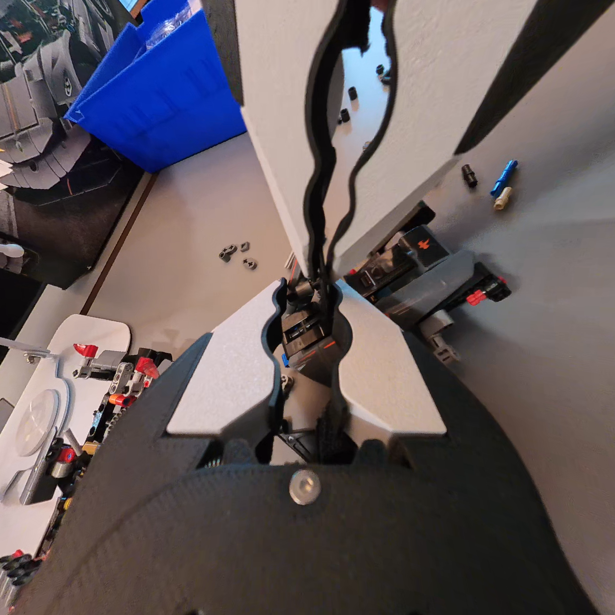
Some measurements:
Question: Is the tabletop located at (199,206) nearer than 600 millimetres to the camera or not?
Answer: Yep

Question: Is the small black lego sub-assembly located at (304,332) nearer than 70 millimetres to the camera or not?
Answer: Nope

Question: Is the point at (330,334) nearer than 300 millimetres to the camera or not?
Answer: Yep

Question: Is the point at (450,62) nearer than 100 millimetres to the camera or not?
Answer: Yep

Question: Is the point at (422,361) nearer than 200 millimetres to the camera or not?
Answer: Yep

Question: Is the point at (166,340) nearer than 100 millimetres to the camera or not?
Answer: Nope

